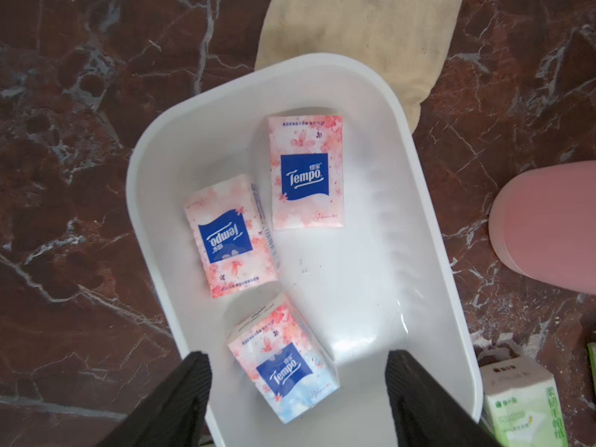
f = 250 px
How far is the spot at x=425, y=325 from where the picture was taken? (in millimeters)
Maybe 189 millimeters.
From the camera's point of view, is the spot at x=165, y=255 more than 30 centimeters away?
no
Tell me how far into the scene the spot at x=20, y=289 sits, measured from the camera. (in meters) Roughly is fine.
Roughly 0.21 meters from the viewpoint.
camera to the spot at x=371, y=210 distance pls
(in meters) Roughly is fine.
Looks like 0.20 meters.
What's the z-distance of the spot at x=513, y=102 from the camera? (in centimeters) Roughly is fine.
About 20 centimeters from the camera.
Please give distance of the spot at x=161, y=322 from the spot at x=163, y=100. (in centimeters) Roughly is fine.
About 17 centimeters apart.
